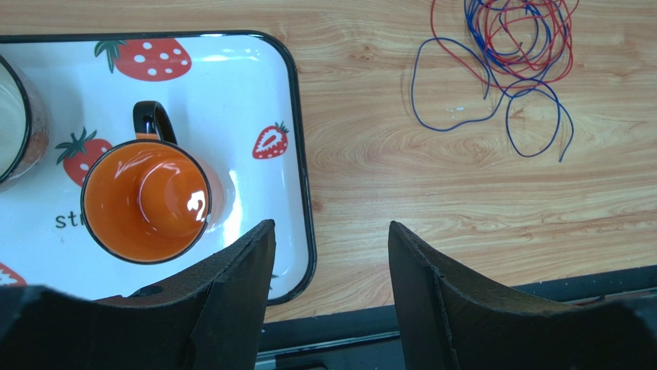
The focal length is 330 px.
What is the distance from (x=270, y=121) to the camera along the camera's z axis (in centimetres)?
33.4

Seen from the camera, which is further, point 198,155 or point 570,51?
point 570,51

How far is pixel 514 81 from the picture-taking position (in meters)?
0.39

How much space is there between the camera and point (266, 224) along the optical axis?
0.14 m

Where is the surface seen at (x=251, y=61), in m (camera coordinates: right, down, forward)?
(-0.080, -0.125, 0.328)

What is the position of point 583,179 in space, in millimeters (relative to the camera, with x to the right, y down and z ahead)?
(312, -11, 411)

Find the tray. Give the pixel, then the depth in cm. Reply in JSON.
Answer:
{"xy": [305, 192], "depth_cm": 33.1}

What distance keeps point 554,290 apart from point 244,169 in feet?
1.30

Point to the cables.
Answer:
[515, 42]

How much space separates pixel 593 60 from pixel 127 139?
0.54m

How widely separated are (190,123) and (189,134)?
0.01 meters

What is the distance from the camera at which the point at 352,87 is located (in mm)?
355

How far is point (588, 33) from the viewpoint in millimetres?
410

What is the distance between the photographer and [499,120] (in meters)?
0.39

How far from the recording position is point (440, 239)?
37.5 cm

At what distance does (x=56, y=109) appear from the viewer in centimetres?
29.9

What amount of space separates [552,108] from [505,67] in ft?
0.26

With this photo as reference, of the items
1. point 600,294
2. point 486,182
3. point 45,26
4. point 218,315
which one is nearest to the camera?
point 218,315

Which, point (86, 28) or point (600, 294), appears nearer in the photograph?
point (86, 28)
